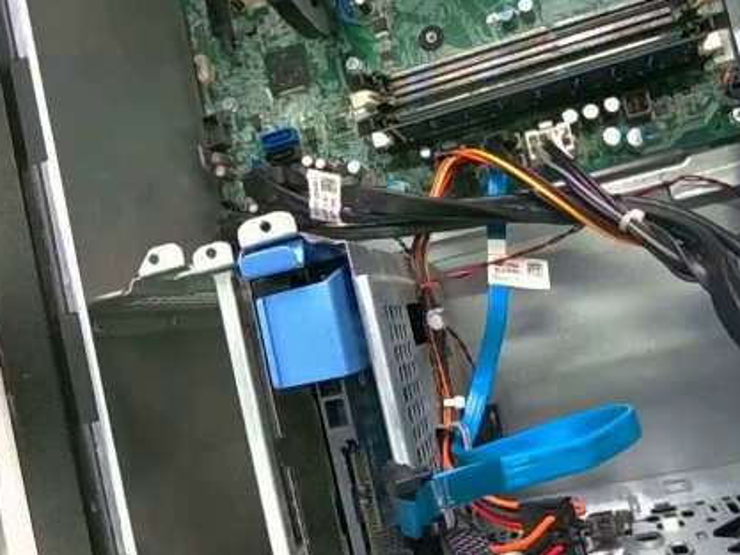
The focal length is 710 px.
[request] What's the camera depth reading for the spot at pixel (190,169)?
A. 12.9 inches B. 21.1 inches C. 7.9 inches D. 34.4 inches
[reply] A. 12.9 inches
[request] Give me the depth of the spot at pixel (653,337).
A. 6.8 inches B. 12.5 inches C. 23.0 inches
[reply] B. 12.5 inches
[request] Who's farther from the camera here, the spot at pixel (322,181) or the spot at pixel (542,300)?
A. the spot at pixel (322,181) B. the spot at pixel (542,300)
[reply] B. the spot at pixel (542,300)
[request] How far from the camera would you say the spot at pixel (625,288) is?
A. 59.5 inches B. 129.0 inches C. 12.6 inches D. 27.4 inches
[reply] C. 12.6 inches
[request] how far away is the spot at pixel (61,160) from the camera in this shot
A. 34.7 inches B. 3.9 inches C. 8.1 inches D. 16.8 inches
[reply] C. 8.1 inches
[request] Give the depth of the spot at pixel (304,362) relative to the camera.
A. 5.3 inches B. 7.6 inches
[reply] B. 7.6 inches
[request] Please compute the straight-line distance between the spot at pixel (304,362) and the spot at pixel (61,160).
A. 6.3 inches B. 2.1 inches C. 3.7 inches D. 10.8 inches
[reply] C. 3.7 inches
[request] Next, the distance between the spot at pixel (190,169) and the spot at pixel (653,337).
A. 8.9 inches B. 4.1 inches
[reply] A. 8.9 inches
